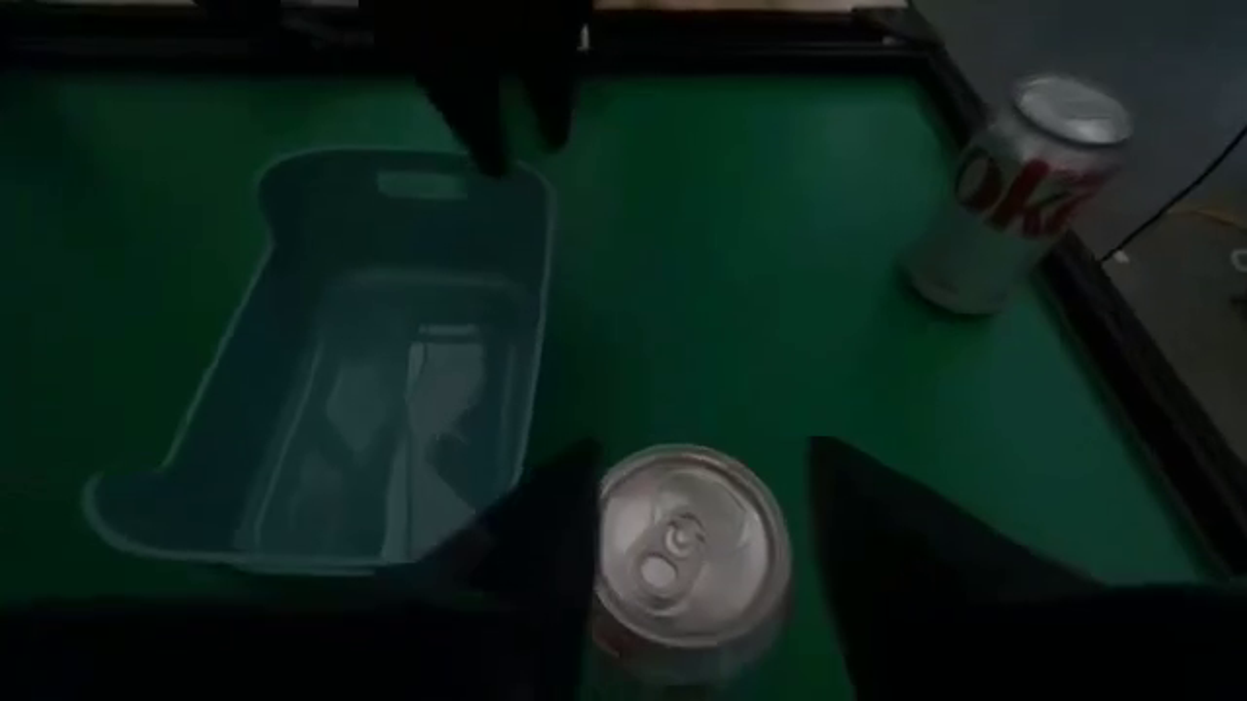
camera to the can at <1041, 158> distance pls around 30.1 cm
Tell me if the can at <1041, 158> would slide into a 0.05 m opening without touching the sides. no
